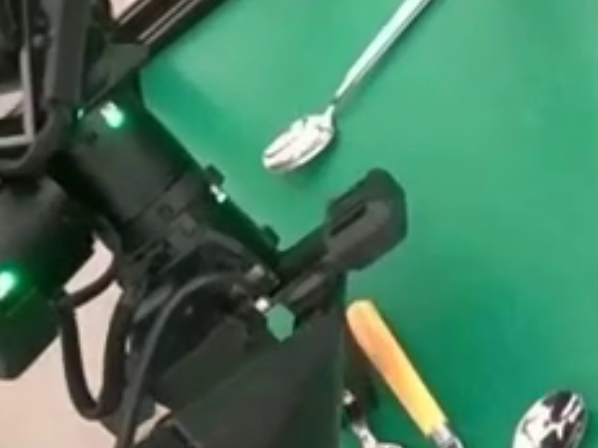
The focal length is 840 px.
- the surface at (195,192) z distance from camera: 14 inches.
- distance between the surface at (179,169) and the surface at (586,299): 8 inches.
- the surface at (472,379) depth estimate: 16 inches.
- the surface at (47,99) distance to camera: 13 inches.
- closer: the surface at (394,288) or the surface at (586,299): The surface at (586,299).
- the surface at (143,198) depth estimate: 14 inches.
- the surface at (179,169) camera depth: 14 inches.
